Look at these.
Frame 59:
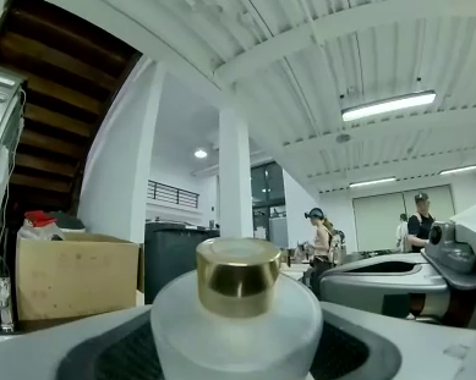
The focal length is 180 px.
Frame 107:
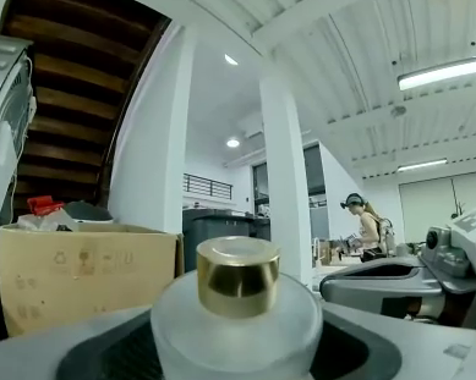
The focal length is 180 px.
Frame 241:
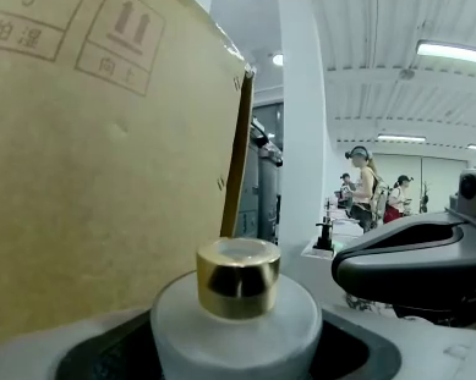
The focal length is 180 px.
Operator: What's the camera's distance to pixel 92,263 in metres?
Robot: 0.089 metres.
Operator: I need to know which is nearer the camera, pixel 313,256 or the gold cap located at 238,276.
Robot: The gold cap located at 238,276.
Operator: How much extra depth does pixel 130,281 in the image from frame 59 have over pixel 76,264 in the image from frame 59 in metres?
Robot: 0.182 metres.
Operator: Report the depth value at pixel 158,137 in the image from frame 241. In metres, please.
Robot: 0.127 metres.
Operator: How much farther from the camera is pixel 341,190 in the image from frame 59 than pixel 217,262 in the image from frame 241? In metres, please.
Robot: 5.548 metres.
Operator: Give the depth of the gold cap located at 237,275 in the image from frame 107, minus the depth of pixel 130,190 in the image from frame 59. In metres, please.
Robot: -0.995 metres.
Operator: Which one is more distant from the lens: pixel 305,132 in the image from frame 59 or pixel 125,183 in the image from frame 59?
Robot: Pixel 305,132 in the image from frame 59.
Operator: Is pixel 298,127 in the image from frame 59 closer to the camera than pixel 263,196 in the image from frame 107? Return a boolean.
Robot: True
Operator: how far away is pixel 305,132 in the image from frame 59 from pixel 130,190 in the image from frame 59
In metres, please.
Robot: 2.707 metres.
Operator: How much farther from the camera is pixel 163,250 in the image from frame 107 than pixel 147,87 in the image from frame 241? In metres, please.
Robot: 0.419 metres.
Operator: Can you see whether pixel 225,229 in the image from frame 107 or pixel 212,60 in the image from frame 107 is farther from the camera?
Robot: Pixel 212,60 in the image from frame 107.
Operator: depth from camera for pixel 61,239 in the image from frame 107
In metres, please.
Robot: 0.325 metres.
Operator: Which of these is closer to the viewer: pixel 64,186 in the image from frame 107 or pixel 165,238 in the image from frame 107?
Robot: Pixel 165,238 in the image from frame 107.
